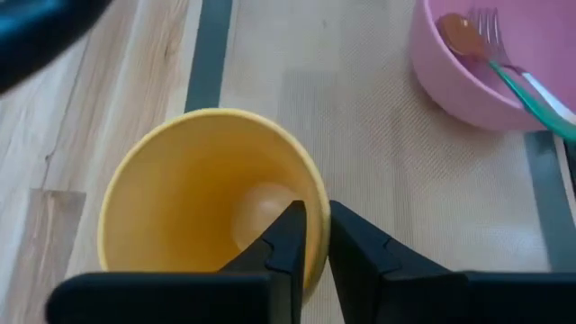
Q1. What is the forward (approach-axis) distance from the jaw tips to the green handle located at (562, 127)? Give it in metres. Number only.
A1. 0.039

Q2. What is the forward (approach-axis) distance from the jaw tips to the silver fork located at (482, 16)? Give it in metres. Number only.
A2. 0.178

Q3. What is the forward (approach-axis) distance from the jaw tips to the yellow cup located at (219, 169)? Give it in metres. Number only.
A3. 0.032

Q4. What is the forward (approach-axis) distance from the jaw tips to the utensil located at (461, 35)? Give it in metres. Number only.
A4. 0.154

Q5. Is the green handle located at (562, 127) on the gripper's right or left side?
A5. right

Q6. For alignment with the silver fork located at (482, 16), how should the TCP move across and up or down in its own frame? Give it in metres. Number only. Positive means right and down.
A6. [+0.154, -0.090]

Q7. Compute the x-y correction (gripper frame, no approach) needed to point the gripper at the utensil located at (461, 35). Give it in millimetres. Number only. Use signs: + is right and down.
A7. [+125, -74]

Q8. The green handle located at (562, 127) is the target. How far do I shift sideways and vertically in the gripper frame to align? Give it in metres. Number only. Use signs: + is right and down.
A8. [+0.119, -0.025]

